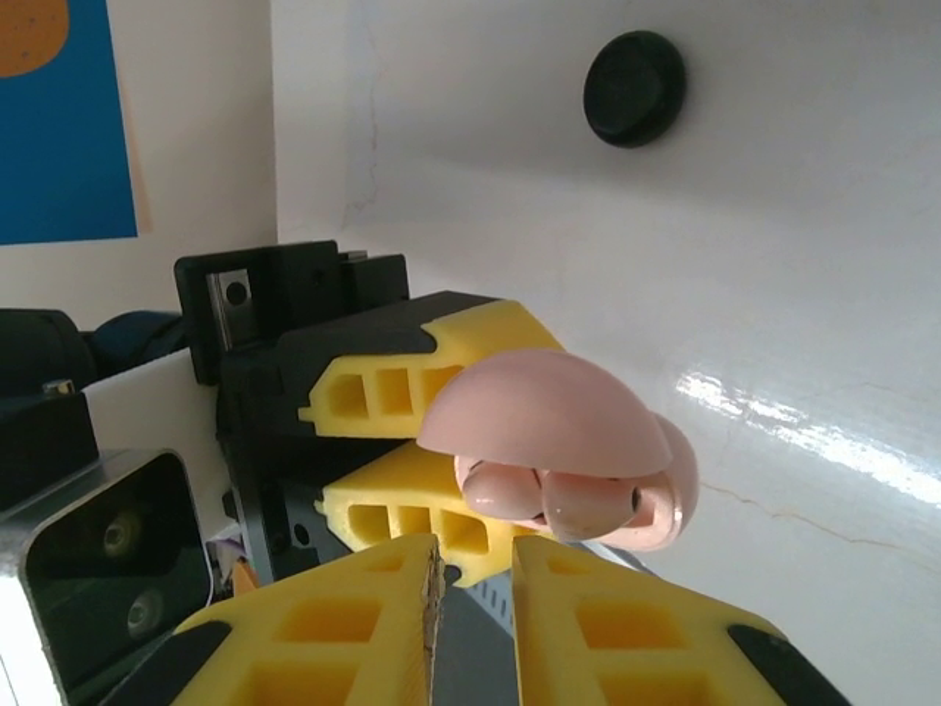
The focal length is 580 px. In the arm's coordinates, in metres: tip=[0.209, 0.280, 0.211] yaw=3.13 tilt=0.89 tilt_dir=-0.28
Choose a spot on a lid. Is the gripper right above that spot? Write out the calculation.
Lid: at (544, 400)
Going straight down, the gripper lands at: (552, 521)
Gap right in the picture ≈ 0.004 m
Gap up in the picture ≈ 0.026 m
Picture right, in the arm's axes = (cos(yaw), sin(yaw)) = (cos(3.13), sin(3.13)) = (-1.000, 0.012)
Picture up, in the arm's axes = (-sin(yaw), cos(yaw)) = (-0.012, -1.000)
Move = gap right × picture right + gap up × picture up = 0.004 × (-1.000, 0.012) + 0.026 × (-0.012, -1.000) = (-0.004, -0.026) m
Goal = tip + move = (0.209, 0.280) + (-0.004, -0.026) = (0.205, 0.254) m
Length of the move = √((-0.004)² + (-0.026)²) = 0.026 m
Lined up (within 0.02 m)? 0.026 ≥ 0.02, so no
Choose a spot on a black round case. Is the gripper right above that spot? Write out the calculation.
Black round case: at (634, 88)
Going straight down, the gripper lands at: (552, 521)
Gap right in the picture ≈ -0.103 m (as if seen from straight overhead; perspective puts the point's pixel right of the landing spot)
Gap up in the picture ≈ 0.105 m
Picture right, in the arm's axes = (cos(yaw), sin(yaw)) = (cos(3.13), sin(3.13)) = (-1.000, 0.012)
Picture up, in the arm's axes = (-sin(yaw), cos(yaw)) = (-0.012, -1.000)
Move = gap right × picture right + gap up × picture up = -0.103 × (-1.000, 0.012) + 0.105 × (-0.012, -1.000) = (0.102, -0.106) m
Goal = tip + move = (0.209, 0.280) + (0.102, -0.106) = (0.311, 0.174) m
Length of the move = √(0.102² + (-0.106)²) = 0.147 m
Lined up (within 0.02 m)? 0.147 ≥ 0.02, so no
